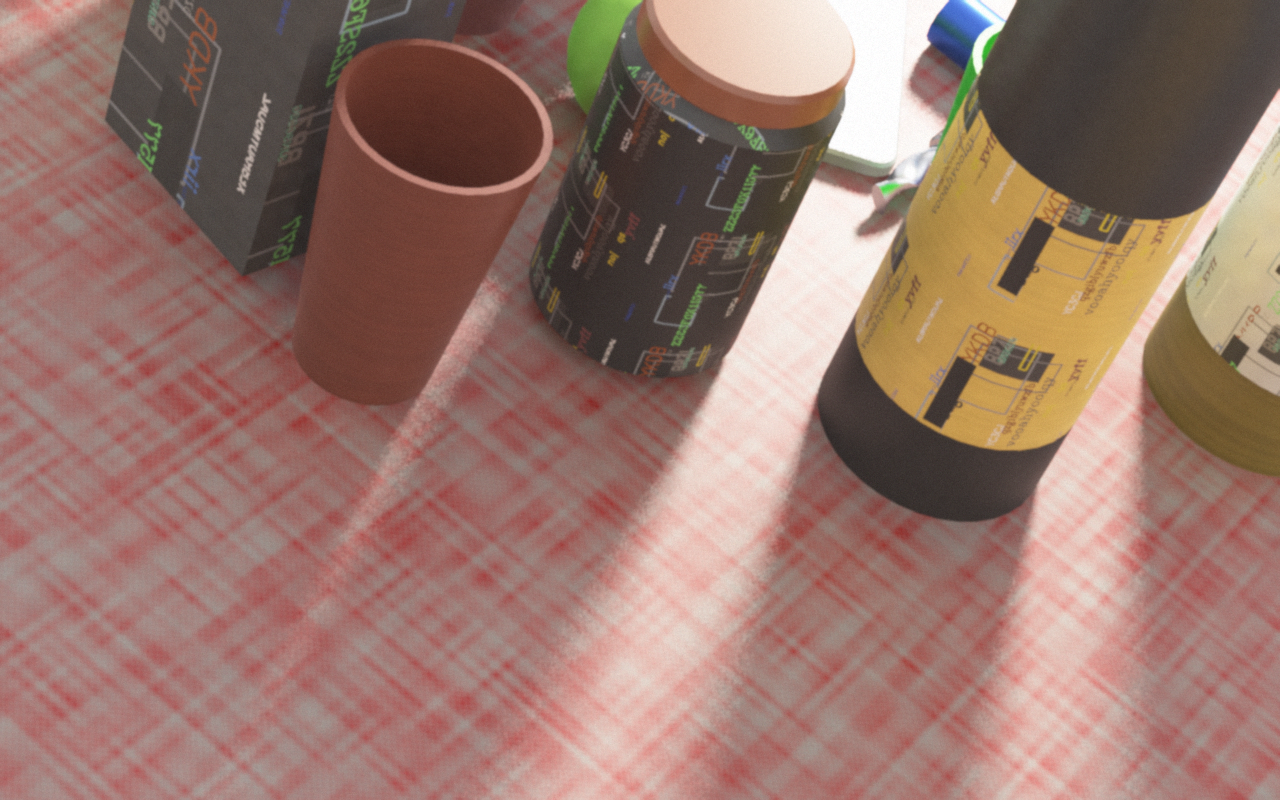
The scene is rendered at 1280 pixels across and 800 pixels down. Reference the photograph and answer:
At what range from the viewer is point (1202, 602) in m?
1.078

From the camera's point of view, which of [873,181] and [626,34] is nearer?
[626,34]

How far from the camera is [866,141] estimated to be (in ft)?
3.885

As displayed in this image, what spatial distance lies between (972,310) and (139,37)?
30.4 cm

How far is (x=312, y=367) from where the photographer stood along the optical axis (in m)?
1.014

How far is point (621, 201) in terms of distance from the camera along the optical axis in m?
1.012

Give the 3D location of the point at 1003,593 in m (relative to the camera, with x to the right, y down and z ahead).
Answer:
(0.128, 0.068, 1.050)

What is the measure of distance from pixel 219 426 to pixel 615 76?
0.177m

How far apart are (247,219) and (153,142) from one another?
0.054 metres

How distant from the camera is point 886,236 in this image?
1.162 metres

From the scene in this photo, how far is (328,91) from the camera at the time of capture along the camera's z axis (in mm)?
991

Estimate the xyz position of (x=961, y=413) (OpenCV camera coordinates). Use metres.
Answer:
(0.111, 0.005, 1.028)

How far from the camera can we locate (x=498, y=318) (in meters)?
1.066

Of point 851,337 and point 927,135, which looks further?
point 927,135

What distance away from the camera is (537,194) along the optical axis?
43.96 inches

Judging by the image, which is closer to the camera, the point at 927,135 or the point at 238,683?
the point at 238,683

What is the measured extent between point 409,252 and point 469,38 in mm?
231
